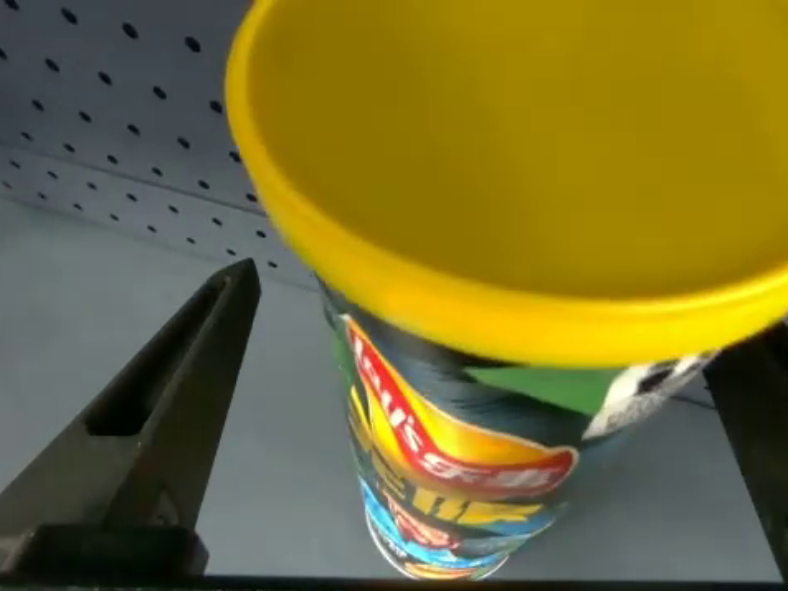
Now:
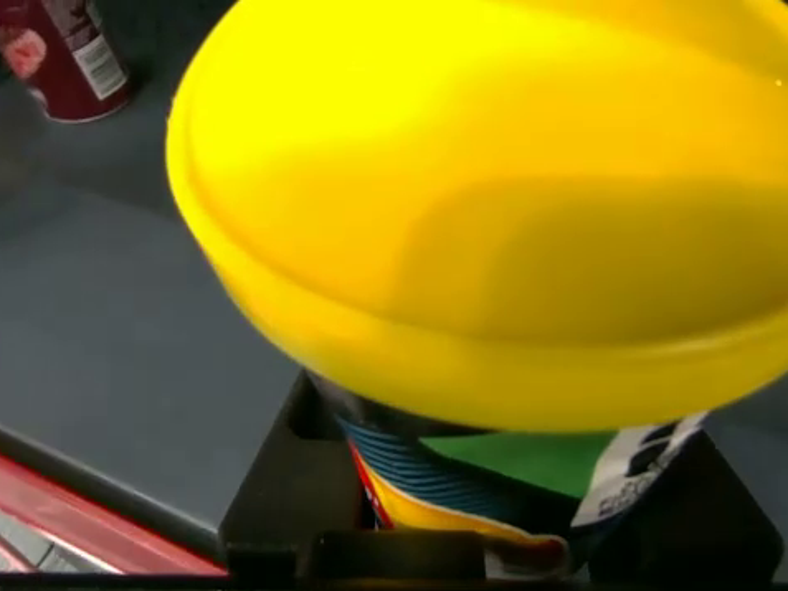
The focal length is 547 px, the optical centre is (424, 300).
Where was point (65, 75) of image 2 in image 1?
out of view
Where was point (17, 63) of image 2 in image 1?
out of view
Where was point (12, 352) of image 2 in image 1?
out of view
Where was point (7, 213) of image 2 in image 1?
out of view
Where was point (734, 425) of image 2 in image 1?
out of view
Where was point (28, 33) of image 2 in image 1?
out of view
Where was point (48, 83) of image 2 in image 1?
out of view
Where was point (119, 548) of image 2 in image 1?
out of view
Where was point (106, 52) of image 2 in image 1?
out of view
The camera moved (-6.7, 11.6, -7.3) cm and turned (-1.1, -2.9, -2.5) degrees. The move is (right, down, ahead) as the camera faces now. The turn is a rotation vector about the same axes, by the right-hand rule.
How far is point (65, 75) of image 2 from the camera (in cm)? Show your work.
Match in image 1: out of view, so can't triangulate
Depth ≈ 33.3 cm
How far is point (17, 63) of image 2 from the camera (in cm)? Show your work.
Match in image 1: out of view, so can't triangulate
Depth ≈ 32.5 cm
